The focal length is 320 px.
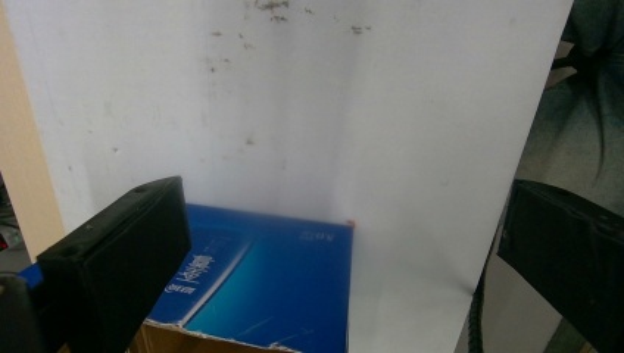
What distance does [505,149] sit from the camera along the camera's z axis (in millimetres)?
290

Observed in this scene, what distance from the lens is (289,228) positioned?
32.6cm

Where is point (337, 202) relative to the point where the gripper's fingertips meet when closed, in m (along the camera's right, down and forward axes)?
(0.017, 0.019, 0.221)

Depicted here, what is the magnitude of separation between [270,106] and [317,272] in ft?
0.52

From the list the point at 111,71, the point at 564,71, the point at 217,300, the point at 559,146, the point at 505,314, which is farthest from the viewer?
the point at 505,314

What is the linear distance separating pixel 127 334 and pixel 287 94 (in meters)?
0.26

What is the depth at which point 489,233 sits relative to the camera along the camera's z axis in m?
0.32

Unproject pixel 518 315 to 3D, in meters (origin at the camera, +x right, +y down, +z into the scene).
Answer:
(0.720, 0.484, 1.105)

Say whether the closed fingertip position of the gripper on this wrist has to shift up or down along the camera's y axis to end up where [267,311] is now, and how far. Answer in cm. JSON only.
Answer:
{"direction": "down", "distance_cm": 8.7}

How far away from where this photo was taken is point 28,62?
0.33 meters

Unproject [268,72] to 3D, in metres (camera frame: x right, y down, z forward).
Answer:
(-0.041, -0.096, 0.295)

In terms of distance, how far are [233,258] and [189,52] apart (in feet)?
0.64

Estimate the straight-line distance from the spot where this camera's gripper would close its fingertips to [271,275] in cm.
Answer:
16.9

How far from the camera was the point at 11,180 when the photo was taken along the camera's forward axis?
0.39 m

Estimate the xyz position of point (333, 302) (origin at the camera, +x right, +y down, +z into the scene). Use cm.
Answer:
(1.6, 9.4, 24.0)

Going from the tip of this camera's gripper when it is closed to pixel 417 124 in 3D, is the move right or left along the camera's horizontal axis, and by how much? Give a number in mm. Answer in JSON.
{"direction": "right", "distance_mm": 87}

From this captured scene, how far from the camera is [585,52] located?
16.05 inches

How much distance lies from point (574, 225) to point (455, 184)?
0.832 ft

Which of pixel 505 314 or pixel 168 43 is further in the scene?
pixel 505 314

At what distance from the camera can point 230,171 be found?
339 millimetres

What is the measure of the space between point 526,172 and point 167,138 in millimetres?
435

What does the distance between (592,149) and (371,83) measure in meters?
0.31

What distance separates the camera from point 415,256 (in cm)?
34.5

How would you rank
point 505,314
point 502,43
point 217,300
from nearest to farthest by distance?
point 217,300
point 502,43
point 505,314

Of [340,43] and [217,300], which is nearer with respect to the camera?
[217,300]

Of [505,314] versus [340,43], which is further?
[505,314]

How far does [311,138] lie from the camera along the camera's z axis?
0.31 meters
